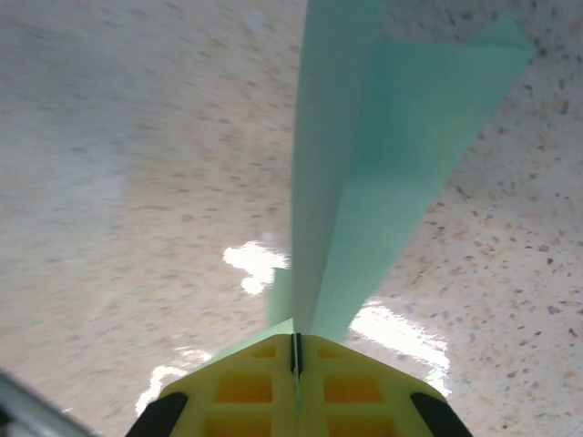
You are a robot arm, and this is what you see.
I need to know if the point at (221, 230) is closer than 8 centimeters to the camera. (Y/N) N
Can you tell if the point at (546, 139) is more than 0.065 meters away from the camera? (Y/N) Y
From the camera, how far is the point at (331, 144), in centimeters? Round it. 15 centimeters
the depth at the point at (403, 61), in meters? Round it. 0.14 meters
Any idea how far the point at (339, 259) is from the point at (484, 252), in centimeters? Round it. 6 centimeters
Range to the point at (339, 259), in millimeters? 165 millimeters
